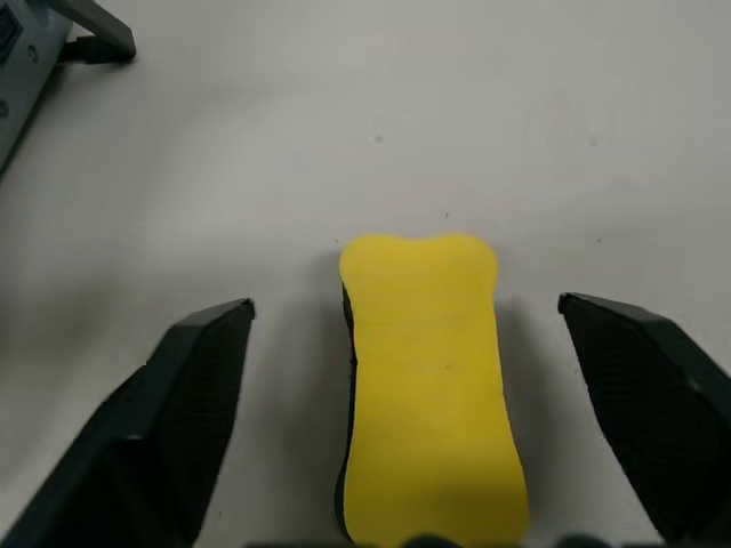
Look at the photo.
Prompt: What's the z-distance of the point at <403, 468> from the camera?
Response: Estimated at 8.8 cm.

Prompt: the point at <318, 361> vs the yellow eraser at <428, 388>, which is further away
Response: The farther one is the point at <318, 361>.

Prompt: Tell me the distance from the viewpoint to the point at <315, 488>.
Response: Depth: 10.2 cm.

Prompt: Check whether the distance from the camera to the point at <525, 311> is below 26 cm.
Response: yes

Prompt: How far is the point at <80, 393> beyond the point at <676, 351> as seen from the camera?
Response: By about 4.4 cm.

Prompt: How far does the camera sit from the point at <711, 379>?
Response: Looks like 6.5 cm.

